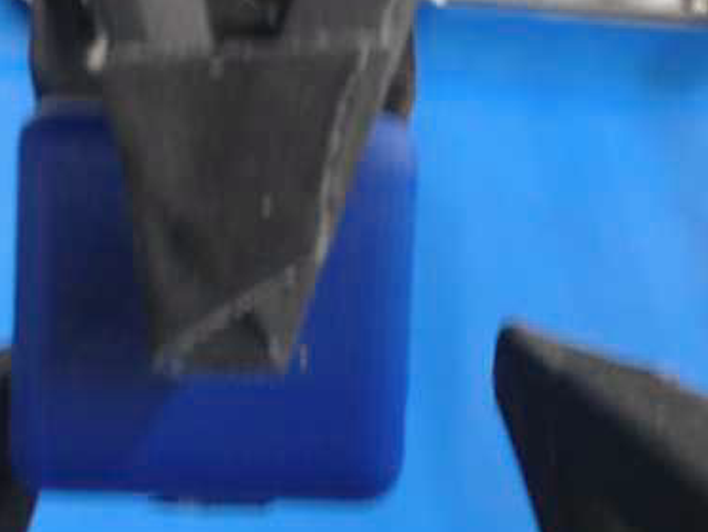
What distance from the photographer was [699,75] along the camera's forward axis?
0.675m

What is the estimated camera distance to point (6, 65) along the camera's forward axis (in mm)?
599

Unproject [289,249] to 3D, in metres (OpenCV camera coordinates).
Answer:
(-0.005, -0.001, 0.095)

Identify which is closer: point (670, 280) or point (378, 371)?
point (378, 371)

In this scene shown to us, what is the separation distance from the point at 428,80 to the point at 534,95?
0.057 meters

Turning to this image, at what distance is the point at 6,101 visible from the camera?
58.4 cm

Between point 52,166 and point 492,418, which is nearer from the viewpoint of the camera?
point 52,166

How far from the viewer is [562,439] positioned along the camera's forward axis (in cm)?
13.5

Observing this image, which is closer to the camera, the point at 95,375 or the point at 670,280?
the point at 95,375

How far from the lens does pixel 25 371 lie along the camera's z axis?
0.366 feet

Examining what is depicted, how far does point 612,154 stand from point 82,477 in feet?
1.787

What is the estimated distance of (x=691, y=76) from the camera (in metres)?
0.674

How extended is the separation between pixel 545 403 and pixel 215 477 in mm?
44

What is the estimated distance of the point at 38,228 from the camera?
0.109m

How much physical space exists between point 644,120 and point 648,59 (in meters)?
0.040

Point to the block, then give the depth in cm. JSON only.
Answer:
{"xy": [211, 409], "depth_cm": 11.1}

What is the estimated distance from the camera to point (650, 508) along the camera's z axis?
0.357 ft

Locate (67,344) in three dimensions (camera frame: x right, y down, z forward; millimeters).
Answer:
(-27, 7, 111)
